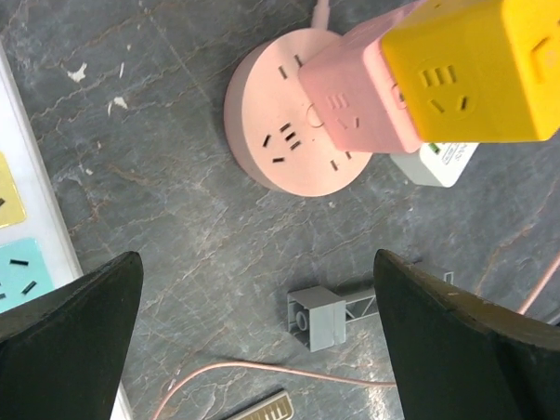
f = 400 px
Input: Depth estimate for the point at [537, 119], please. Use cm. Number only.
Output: 15.5
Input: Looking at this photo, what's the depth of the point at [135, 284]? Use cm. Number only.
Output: 13.7
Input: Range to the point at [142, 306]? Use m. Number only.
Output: 0.242
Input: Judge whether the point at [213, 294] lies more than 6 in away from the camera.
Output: Yes
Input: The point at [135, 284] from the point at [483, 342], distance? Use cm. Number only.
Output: 10.7
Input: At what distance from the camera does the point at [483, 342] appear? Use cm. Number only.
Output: 7.8
